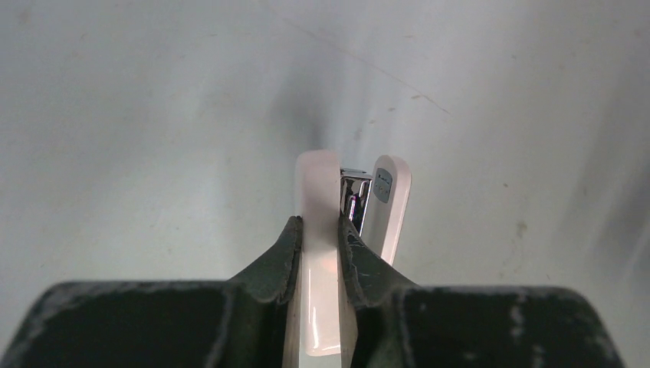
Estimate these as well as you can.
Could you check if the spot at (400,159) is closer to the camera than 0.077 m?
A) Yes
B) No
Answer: B
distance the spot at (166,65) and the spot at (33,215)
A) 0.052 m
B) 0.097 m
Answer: B
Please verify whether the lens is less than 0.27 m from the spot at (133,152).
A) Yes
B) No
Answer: A
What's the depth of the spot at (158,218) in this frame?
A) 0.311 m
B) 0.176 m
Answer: B
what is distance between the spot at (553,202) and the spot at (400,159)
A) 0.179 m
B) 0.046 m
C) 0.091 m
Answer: A
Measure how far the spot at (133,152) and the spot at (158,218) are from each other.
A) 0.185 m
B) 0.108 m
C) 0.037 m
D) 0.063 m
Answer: C
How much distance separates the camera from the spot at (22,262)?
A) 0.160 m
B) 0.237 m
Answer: A
